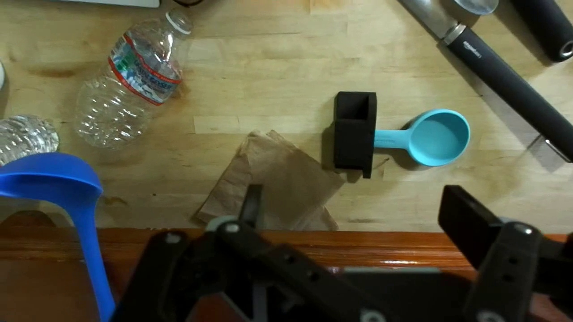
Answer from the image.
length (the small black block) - 9.2 cm
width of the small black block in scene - 4.6 cm
